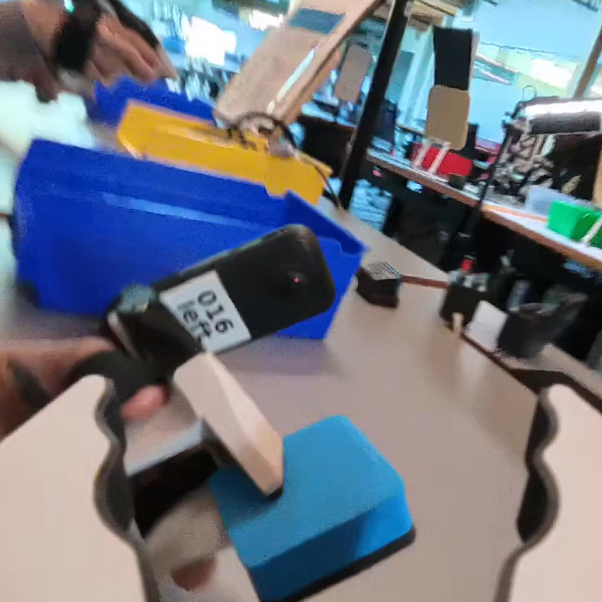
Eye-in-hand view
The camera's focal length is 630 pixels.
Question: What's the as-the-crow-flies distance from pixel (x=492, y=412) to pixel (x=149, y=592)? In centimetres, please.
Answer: About 54.0 cm.

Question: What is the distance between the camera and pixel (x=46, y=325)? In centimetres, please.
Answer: About 49.8 cm.

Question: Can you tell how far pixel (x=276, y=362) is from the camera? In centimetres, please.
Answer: About 54.8 cm.

